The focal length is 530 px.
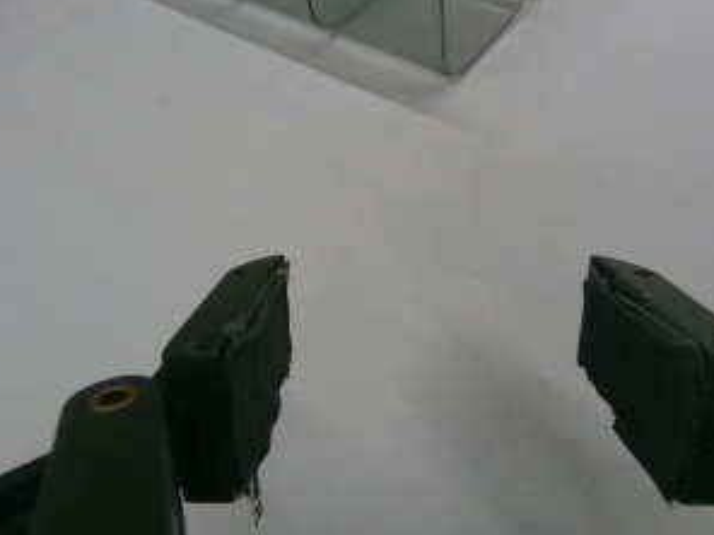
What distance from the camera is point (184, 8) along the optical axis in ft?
0.82

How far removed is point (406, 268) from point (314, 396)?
45mm

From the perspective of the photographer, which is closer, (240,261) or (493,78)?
(240,261)

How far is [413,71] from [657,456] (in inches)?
6.52

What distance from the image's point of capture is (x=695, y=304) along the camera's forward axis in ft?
0.25

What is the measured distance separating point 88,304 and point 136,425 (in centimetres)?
12.4

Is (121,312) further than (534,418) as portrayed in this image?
Yes

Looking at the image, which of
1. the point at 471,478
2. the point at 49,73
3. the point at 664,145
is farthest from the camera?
the point at 49,73

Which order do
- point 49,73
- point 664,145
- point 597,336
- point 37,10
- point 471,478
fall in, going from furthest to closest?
point 37,10, point 49,73, point 664,145, point 471,478, point 597,336

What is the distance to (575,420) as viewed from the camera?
126 mm

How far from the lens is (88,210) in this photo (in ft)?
0.63

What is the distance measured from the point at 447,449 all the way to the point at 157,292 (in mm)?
101

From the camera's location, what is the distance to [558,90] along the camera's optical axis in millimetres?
181

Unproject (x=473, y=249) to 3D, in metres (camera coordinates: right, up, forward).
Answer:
(0.035, 0.005, 0.156)

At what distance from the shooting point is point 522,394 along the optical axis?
0.13 metres

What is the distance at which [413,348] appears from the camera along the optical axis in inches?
5.66

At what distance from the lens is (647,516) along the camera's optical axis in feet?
0.37

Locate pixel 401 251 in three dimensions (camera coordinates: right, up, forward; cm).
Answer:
(1.4, 0.5, 16.0)

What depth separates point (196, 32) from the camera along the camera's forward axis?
0.24 metres

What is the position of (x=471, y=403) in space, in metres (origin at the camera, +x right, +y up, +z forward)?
(0.030, -0.035, 0.133)

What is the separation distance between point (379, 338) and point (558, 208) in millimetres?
68

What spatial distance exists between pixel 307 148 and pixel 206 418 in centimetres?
13.5

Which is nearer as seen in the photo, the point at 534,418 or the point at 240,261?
the point at 534,418
